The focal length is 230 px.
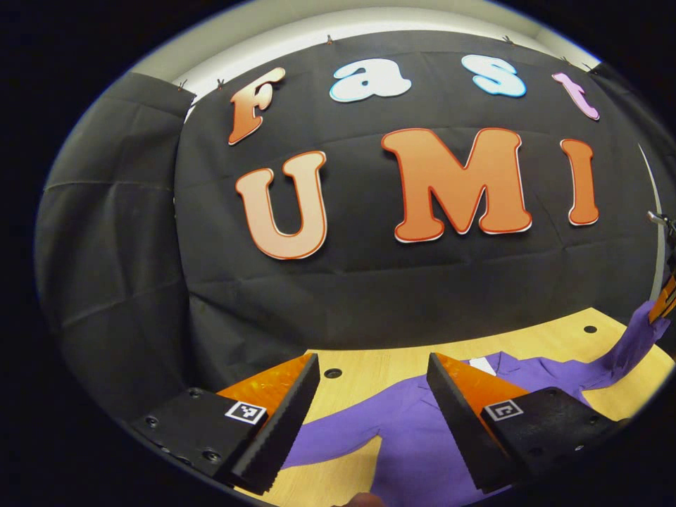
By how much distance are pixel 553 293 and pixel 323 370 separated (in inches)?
32.11

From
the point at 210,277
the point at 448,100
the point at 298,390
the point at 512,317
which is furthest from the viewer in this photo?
the point at 210,277

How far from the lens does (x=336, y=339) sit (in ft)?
2.432

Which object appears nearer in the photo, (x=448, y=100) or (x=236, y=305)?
(x=448, y=100)

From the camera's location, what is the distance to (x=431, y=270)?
0.578m

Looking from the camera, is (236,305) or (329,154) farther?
(236,305)

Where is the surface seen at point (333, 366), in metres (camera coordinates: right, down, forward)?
(-0.026, 0.405, 0.633)

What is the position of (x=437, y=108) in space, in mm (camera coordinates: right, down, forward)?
(248, -452, 443)

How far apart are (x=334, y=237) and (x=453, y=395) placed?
569mm

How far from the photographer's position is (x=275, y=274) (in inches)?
28.74

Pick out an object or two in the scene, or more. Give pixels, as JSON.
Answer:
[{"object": "raised sleeve", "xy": [630, 341]}, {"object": "garment", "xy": [412, 436]}]

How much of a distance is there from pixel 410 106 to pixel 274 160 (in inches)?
17.21

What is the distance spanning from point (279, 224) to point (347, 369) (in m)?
0.547

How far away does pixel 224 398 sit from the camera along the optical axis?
0.072 meters

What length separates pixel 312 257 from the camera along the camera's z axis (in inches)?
26.36

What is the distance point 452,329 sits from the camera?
2.022ft

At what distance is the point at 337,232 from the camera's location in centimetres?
62.2

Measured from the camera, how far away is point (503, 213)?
46.2cm
